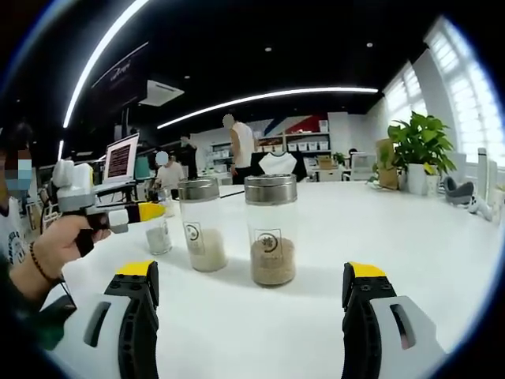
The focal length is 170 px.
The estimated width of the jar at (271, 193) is 0.048 meters.
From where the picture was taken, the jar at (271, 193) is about 0.145 meters away.
